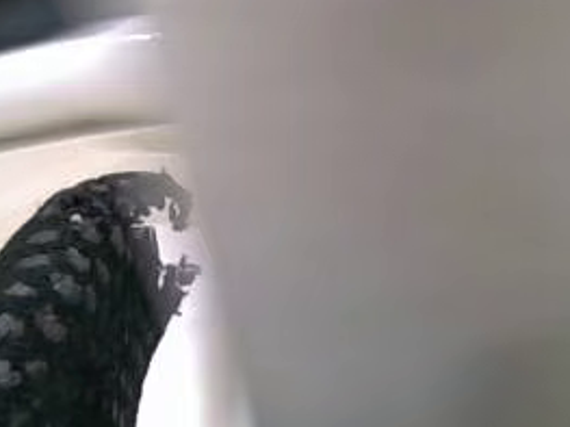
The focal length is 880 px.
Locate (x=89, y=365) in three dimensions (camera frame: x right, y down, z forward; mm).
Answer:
(-16, 12, 75)

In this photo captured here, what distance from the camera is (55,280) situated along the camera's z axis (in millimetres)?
75

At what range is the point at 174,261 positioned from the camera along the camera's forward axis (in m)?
0.091

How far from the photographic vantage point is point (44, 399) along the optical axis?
2.65 inches

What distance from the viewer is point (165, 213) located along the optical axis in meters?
0.089

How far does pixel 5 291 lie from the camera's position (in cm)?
7.3

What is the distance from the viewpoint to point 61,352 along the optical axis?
2.80 inches

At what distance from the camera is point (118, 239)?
0.279 ft

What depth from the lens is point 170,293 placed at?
9.2cm

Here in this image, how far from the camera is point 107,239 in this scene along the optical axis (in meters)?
0.084
